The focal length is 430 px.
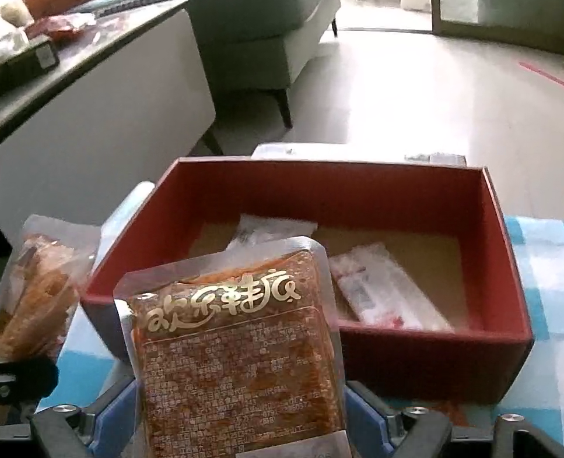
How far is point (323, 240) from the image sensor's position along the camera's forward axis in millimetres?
381

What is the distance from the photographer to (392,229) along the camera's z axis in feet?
1.250

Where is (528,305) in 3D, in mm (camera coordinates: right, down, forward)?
(196, 53, 301)

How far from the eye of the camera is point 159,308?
0.444 ft

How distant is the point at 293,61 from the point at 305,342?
3.204 feet

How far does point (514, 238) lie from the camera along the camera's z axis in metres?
0.362

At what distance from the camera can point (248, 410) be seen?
11.8 cm

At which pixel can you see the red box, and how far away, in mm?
[420, 355], 223 mm

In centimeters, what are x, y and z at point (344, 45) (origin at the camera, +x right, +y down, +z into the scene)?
(25.3, -72.9, 160.5)

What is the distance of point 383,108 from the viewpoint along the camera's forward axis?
1149mm

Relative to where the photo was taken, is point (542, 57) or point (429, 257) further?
point (542, 57)

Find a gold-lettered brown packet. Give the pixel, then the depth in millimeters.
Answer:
(240, 378), 123 millimeters

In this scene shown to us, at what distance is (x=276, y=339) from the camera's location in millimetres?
128

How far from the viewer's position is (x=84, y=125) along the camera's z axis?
1.851 ft

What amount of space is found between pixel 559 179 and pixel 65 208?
3.178ft

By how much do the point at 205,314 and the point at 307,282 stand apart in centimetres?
3.4

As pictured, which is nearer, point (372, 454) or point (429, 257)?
point (372, 454)

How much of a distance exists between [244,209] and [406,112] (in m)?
0.864

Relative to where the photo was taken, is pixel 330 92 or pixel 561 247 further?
pixel 330 92
